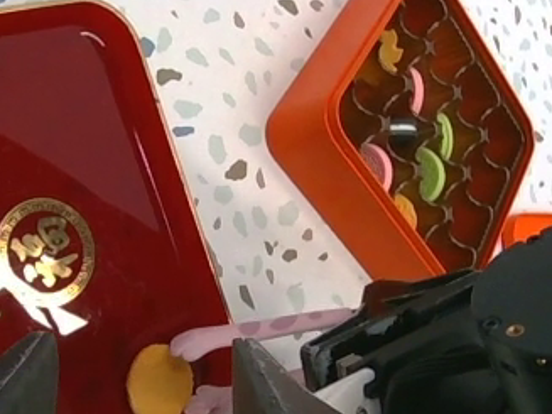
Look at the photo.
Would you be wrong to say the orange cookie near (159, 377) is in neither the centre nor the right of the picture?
No.

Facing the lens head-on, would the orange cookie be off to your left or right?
Right.

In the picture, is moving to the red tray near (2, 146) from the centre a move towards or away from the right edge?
Away from.

